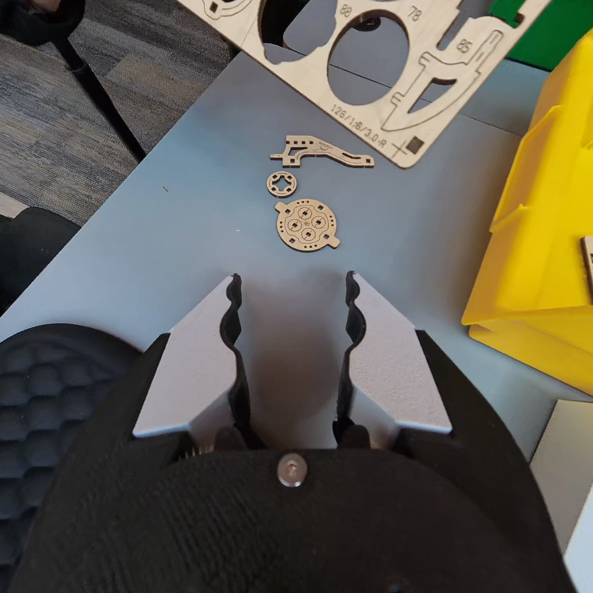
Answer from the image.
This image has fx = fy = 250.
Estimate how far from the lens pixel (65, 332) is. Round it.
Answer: 5 inches
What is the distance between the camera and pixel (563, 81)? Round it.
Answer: 6 inches
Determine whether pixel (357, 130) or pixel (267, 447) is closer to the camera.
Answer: pixel (357, 130)
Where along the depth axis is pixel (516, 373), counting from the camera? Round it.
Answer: 6 inches
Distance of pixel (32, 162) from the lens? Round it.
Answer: 43 inches
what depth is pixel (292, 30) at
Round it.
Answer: 10 inches
